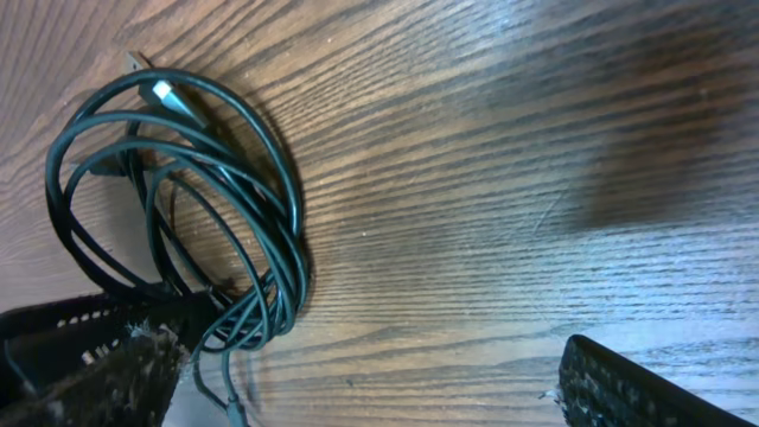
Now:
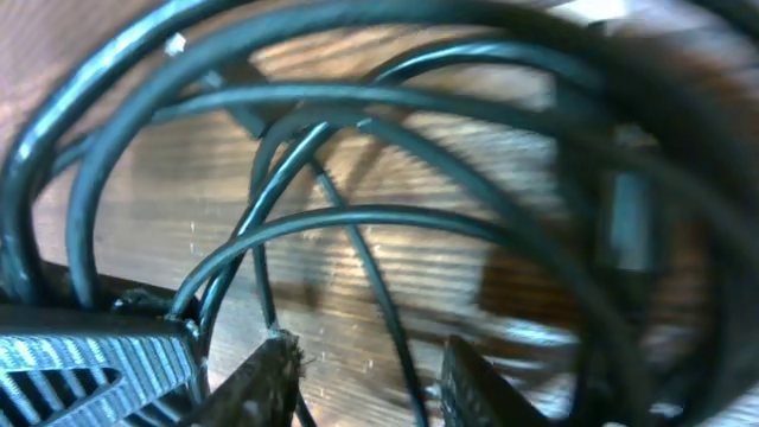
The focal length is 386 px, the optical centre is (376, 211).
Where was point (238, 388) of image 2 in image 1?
on the gripper
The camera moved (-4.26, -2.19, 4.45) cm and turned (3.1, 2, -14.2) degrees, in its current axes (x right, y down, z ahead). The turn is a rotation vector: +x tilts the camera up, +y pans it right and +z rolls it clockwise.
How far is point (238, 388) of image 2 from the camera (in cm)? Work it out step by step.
Match in image 1: it moves with the camera, so can't triangulate
Depth by eye ≈ 6.6 cm
